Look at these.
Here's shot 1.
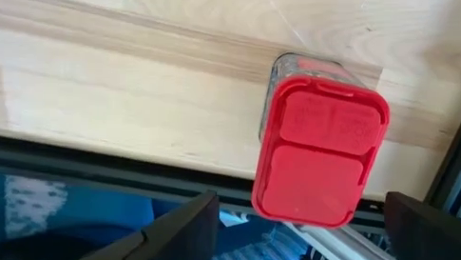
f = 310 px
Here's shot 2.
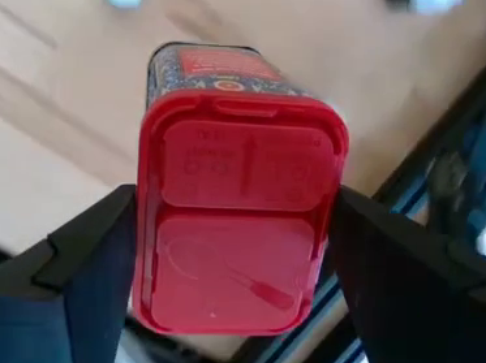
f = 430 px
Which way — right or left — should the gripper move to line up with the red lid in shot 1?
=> Right.
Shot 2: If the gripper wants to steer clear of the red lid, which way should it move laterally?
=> Right.
